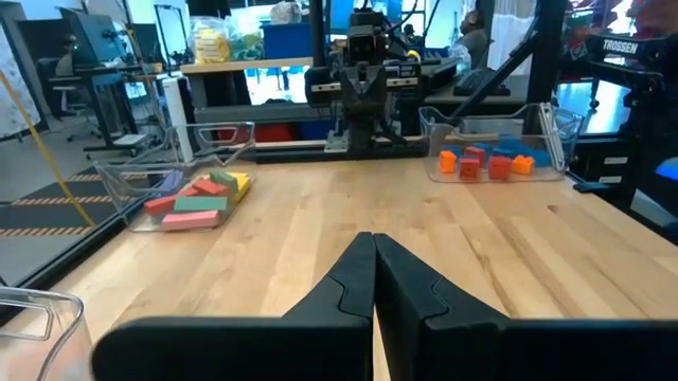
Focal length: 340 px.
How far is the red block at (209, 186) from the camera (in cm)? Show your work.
Real size ≈ 5.3 cm
Edges: (193, 186), (228, 188)
Size in pixels = sqrt((228 - 193)^2 + (188 - 186)^2) = 35 px
Distance from the camera = focal length * real size / size in pixels = 340 * 5.3 / 35 = 51.5 cm
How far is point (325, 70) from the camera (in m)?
0.558
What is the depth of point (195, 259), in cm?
43.1
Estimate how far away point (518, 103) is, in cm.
94.3
